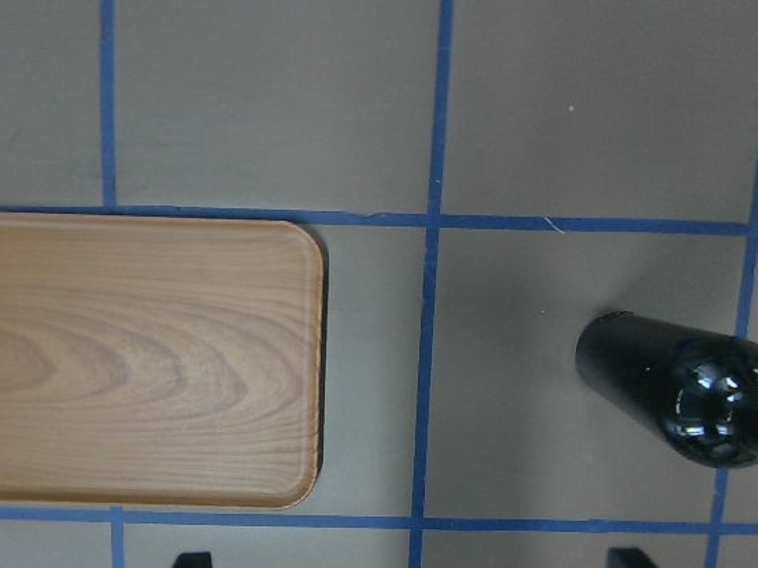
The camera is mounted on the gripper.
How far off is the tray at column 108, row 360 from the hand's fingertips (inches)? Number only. 15.6
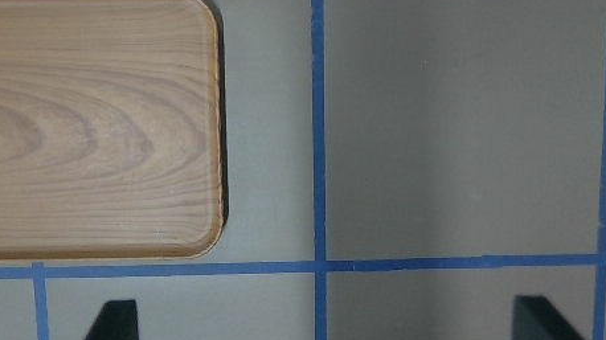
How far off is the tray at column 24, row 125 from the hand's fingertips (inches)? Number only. 16.3
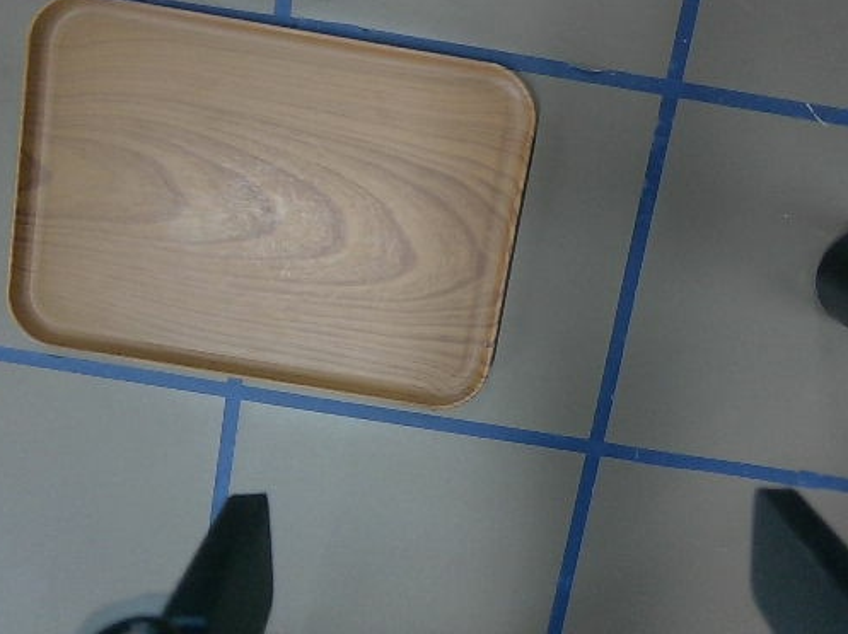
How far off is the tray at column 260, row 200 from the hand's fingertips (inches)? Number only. 14.6
